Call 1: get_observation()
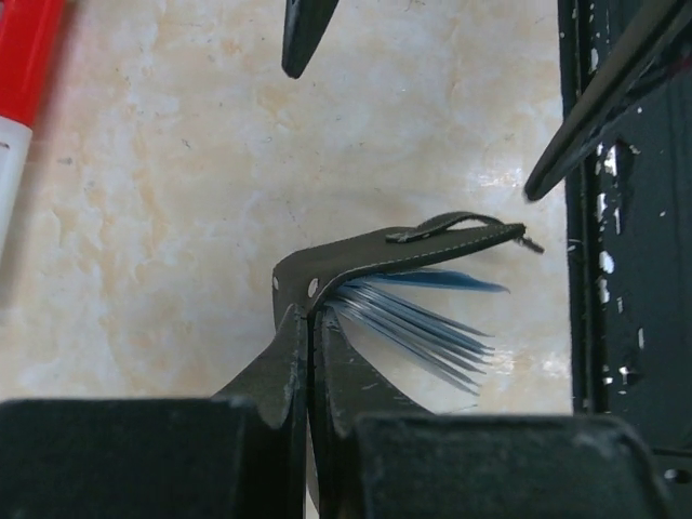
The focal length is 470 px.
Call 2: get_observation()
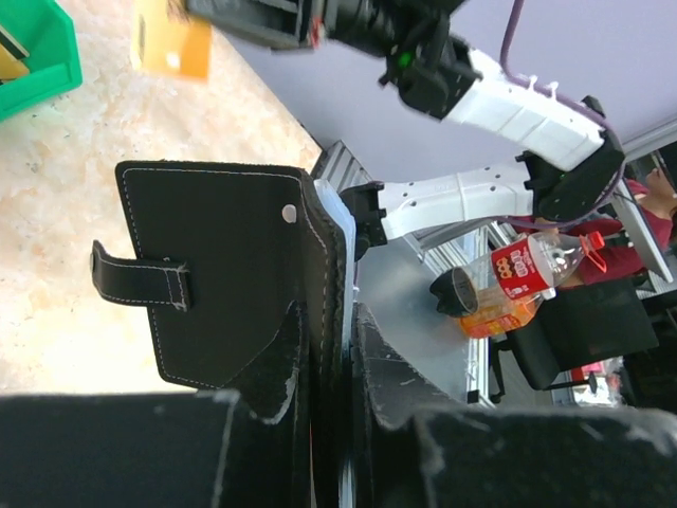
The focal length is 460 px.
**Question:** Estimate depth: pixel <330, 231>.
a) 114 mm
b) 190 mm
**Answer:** a

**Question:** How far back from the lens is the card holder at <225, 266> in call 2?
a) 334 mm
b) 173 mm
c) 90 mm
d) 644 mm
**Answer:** b

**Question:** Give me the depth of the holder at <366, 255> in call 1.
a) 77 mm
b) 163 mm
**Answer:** b

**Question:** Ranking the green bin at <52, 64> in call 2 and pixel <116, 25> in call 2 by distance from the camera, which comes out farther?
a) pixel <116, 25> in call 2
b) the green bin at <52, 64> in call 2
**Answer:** a

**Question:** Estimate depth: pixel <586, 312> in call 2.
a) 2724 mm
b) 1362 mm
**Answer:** a

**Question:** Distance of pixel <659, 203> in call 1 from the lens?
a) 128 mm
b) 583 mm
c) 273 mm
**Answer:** c

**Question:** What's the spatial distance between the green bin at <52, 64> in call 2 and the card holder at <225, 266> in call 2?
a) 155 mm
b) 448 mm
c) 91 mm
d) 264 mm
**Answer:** b

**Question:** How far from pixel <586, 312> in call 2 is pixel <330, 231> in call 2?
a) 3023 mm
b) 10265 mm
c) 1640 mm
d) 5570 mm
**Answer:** a

